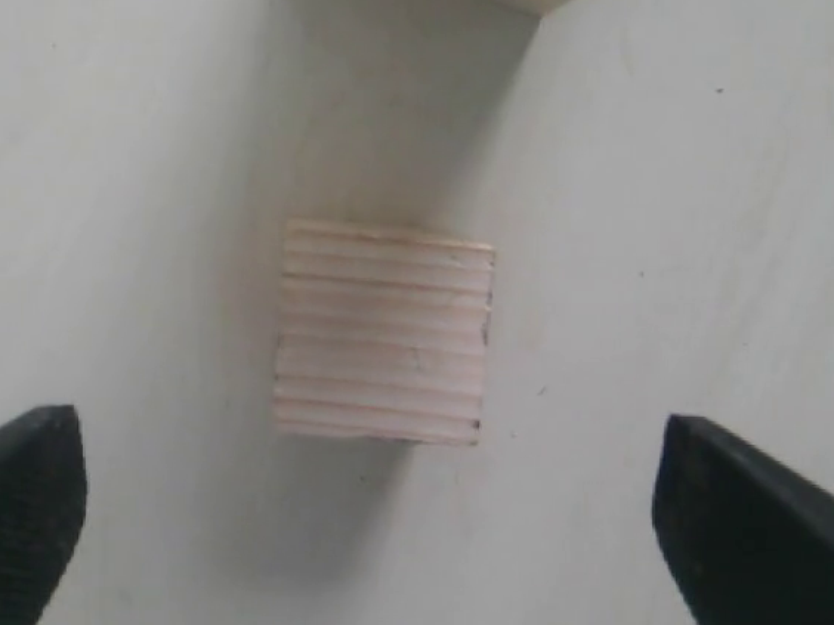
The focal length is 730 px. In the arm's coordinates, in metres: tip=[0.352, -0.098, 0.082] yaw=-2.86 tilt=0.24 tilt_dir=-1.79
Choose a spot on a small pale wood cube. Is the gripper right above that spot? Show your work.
Small pale wood cube: at (383, 306)
Spot straight below the gripper: (354, 375)
Error right in the picture ≈ 0.008 m
Error up in the picture ≈ 0.015 m
Picture right, in the arm's axes = (cos(yaw), sin(yaw)) = (cos(-2.86), sin(-2.86)) = (-0.961, -0.278)
Picture up, in the arm's axes = (-sin(yaw), cos(yaw)) = (0.278, -0.961)
Move = error right × picture right + error up × picture up = 0.008 × (-0.961, -0.278) + 0.015 × (0.278, -0.961) = (-0.004, -0.017) m
Goal = tip + move = (0.352, -0.098) + (-0.004, -0.017) = (0.348, -0.115) m
Distance to move = √((-0.004)² + (-0.017)²) = 0.017 m
Lined up (within 0.02 m)? 0.017 < 0.02, so yes
